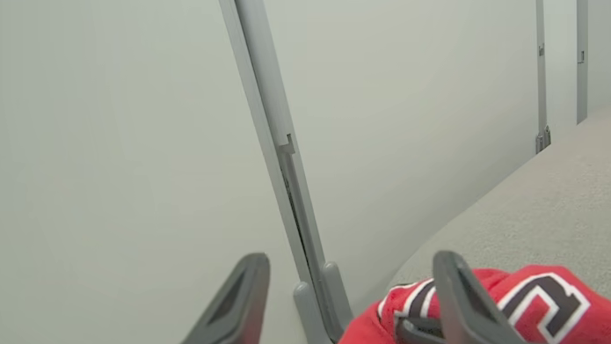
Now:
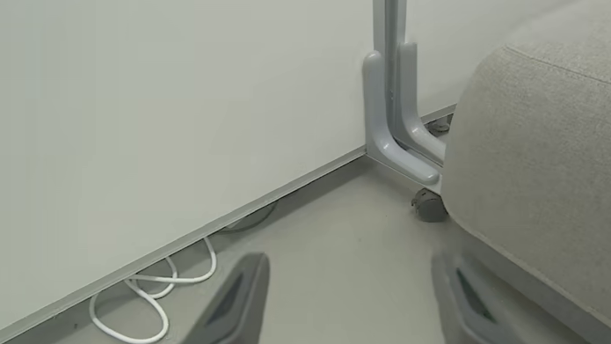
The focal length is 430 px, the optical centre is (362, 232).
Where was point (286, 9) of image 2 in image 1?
[216, 277]
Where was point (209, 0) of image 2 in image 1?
[148, 293]
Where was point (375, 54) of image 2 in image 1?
[303, 285]
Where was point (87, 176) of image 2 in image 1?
out of view
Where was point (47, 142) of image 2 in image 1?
out of view
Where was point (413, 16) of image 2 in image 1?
[329, 244]
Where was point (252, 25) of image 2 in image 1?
[189, 300]
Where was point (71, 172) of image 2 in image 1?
out of view
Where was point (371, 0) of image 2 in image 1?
[289, 246]
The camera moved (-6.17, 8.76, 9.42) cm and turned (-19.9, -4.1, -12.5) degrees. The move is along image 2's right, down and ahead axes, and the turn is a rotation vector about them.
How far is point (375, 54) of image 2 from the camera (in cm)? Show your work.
Same point in image 1: (303, 285)
Lens distortion: small
With the camera's turn undone = (303, 285) rotated by (19.9, 4.1, 12.5) degrees = (340, 124)
Disparity in y = 124 − 54 = 70 px
Pixels from centre = 124 − 232 = -108 px
Depth = (focal length × move down − pixels from centre × move ahead) ÷ disparity = (430 × 8.76 − (-108) × 9.42) ÷ 70 = (3766.8 − (-1017.36)) ÷ 70 = 4784.16 ÷ 70 = 68.3 cm
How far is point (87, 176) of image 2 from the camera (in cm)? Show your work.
Same point in image 1: out of view, so can't triangulate
Depth by eye ≈ 49.7 cm
